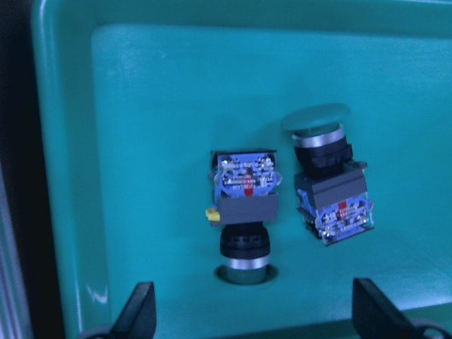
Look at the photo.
Where does the green tray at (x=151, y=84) sit laterally compared with the fingertips, in cm?
left by 5cm
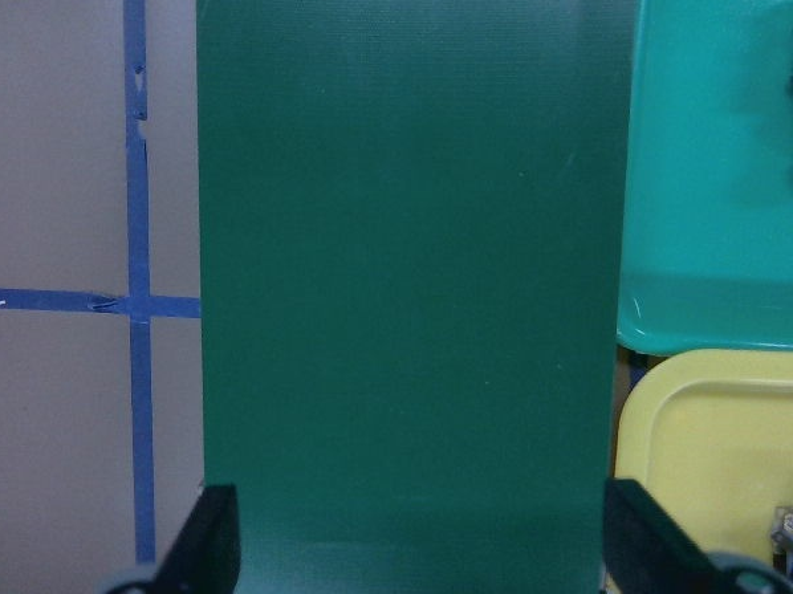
Where does the yellow tray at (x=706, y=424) sit laterally compared with the fingertips, in cm?
right by 15cm
